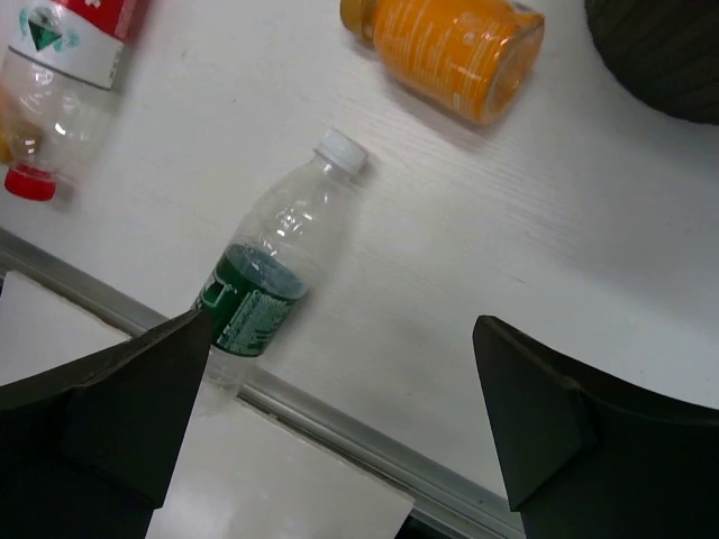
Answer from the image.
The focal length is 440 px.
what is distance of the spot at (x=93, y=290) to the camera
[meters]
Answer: 0.389 metres.
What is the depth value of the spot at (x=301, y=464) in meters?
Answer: 0.364 metres.
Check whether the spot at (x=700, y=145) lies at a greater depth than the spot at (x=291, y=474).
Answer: No.
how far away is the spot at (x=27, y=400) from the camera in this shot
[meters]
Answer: 0.074 metres.
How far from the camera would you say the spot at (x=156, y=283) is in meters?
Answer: 0.373 metres.
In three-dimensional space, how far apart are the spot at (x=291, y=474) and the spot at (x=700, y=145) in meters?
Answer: 0.379 metres.
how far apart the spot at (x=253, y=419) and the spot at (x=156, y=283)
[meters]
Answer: 0.142 metres.
